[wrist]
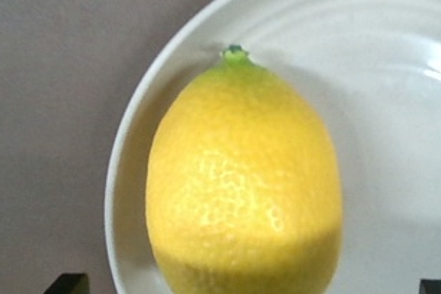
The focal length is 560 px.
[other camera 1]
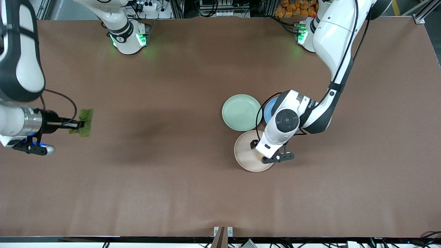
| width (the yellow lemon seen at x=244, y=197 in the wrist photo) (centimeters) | 7.1 |
